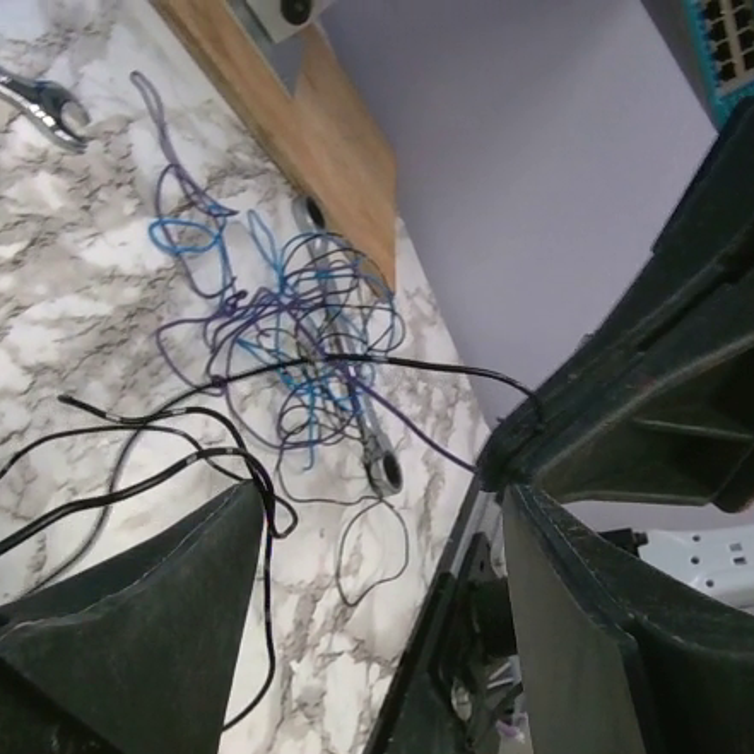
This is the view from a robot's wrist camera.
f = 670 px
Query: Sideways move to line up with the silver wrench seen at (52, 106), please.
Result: left by 15.4 centimetres
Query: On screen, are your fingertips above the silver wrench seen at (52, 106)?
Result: no
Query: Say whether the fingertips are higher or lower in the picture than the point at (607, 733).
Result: higher
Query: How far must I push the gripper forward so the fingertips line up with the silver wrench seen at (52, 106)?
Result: 21.3 centimetres
